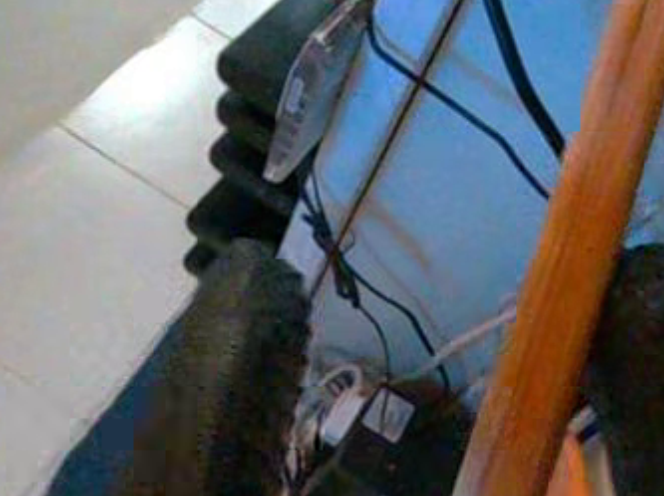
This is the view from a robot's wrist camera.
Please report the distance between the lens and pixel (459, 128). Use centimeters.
48.2
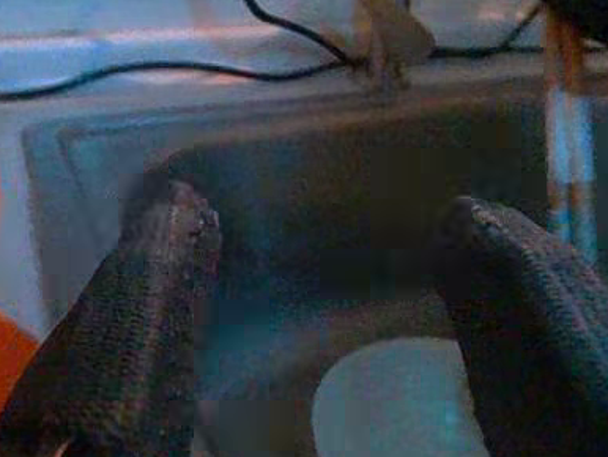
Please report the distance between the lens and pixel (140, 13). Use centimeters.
43.5
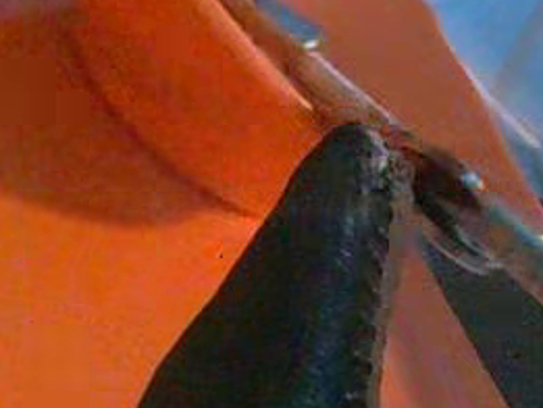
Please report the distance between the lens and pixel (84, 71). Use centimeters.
22.2
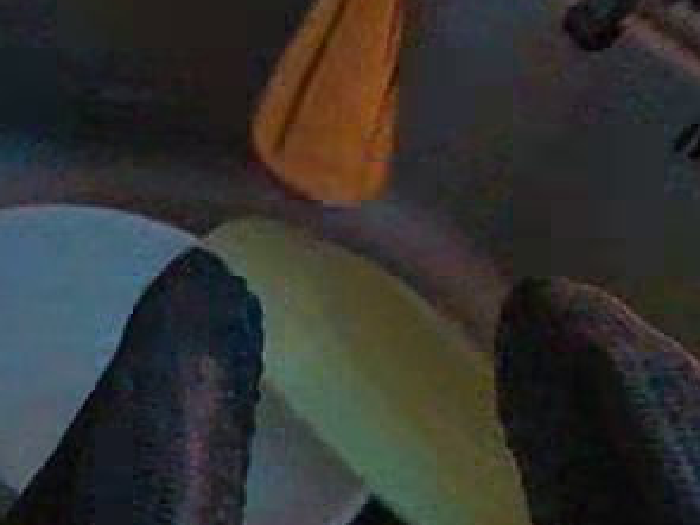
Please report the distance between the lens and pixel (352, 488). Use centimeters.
32.4
